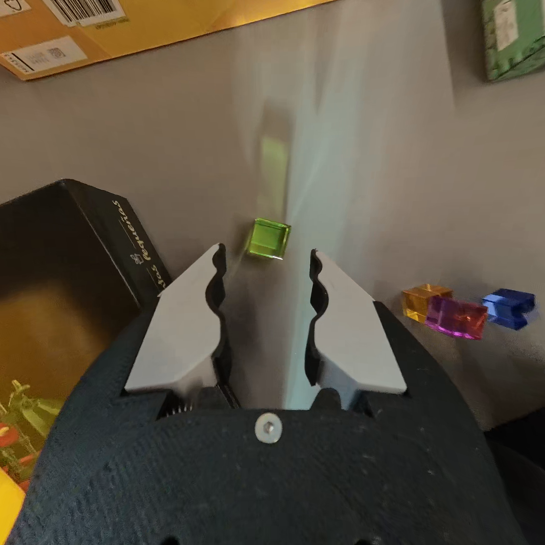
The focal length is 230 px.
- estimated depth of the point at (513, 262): 21.2 centimetres
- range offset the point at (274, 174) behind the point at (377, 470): 13.0 centimetres
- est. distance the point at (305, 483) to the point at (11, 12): 21.8 centimetres
